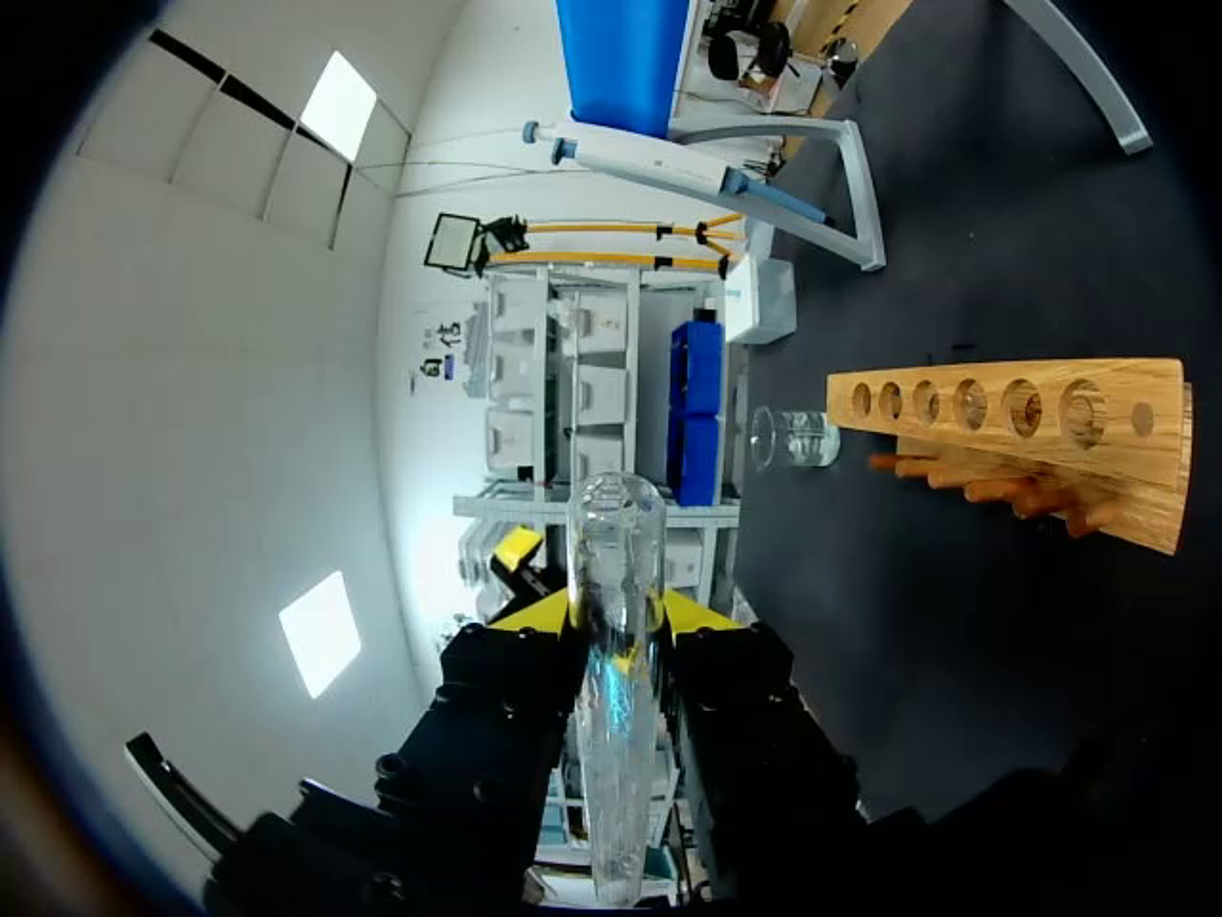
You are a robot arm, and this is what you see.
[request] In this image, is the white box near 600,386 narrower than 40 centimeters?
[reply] yes
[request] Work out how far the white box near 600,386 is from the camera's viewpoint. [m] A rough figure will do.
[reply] about 1.74 meters
